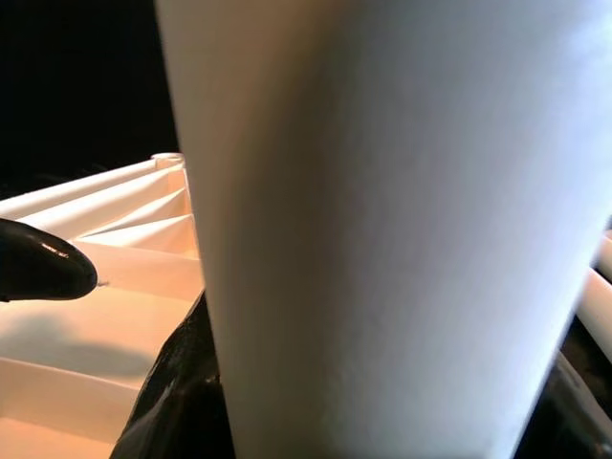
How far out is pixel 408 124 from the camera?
0.143 feet

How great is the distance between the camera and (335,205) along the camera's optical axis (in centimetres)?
4.7

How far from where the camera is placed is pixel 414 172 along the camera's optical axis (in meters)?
0.045

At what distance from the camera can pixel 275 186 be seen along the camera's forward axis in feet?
0.158

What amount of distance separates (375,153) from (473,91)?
12mm

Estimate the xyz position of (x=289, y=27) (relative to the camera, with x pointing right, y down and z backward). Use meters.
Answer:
(-0.002, -0.021, -0.042)

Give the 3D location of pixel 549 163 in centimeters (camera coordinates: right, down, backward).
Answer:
(2.9, -0.7, -4.5)

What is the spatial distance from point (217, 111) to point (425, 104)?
0.025m

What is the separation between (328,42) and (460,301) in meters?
0.036

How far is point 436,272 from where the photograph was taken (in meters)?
0.050

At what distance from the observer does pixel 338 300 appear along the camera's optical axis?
2.02 inches

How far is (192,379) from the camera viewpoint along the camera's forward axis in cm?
5.9

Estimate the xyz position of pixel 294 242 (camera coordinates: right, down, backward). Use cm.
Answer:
(-0.2, 0.2, -5.0)

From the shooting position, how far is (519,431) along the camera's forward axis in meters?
0.060

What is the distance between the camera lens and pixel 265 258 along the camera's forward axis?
52 mm
